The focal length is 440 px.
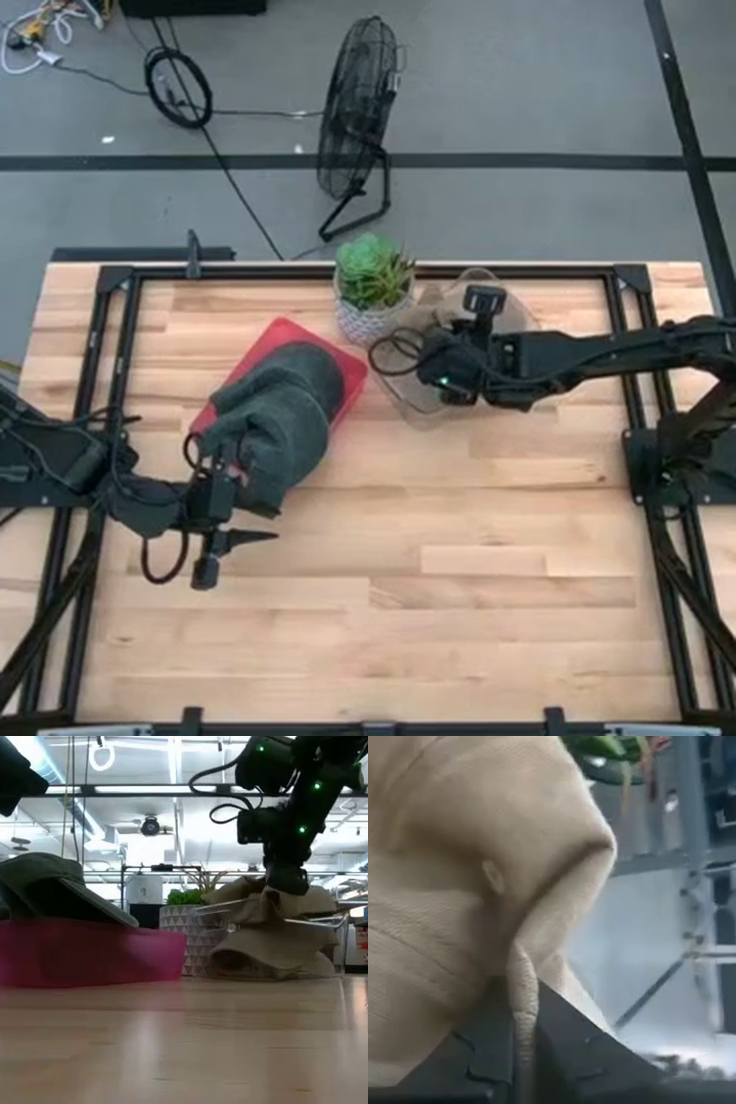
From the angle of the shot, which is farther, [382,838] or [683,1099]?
[382,838]

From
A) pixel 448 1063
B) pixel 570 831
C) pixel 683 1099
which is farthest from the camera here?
pixel 570 831

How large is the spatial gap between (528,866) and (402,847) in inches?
1.55

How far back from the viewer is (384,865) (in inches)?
4.79

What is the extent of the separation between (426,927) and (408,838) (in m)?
0.027

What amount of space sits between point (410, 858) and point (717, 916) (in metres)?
3.037

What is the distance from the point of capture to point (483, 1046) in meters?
0.069

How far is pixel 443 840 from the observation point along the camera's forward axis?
11.9 centimetres

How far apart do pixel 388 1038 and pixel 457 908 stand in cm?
4.0

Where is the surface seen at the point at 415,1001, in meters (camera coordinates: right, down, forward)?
(-0.037, 0.022, 0.115)

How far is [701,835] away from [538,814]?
2319mm

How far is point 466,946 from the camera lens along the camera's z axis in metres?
0.119

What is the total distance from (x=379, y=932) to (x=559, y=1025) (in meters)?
0.061

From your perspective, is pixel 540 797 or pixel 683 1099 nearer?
pixel 683 1099

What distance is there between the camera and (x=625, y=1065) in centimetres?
6.7

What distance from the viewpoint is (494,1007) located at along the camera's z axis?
86 millimetres

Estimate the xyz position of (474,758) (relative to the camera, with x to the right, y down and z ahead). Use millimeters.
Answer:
(-20, -42, 112)

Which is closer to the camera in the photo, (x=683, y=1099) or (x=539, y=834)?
(x=683, y=1099)

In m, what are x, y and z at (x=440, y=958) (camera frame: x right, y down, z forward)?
(-0.031, 0.011, 0.117)

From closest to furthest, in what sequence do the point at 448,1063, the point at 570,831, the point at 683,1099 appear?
1. the point at 683,1099
2. the point at 448,1063
3. the point at 570,831

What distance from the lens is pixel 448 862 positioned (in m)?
0.122

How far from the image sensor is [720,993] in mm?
3202

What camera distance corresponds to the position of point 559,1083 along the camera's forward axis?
2.72 inches
